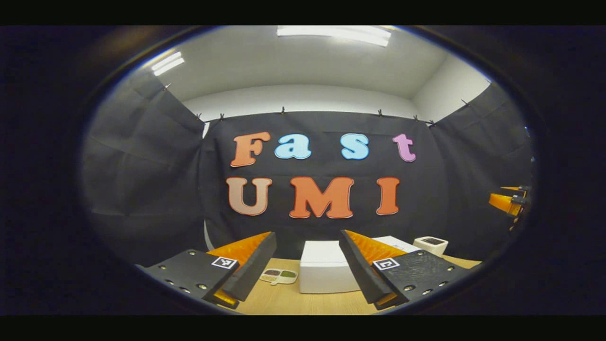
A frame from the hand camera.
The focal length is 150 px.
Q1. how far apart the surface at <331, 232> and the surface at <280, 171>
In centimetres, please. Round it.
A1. Estimated: 48 centimetres.

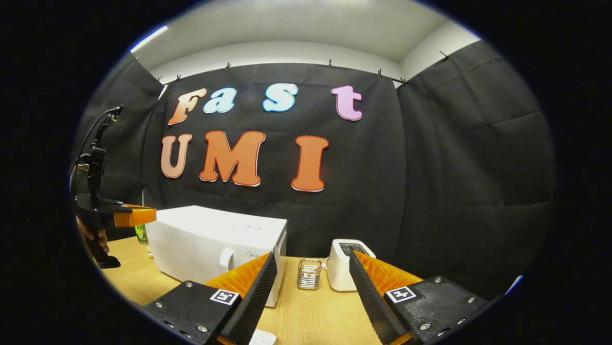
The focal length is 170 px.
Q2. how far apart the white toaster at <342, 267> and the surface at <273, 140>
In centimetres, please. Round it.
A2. Estimated: 69 centimetres.

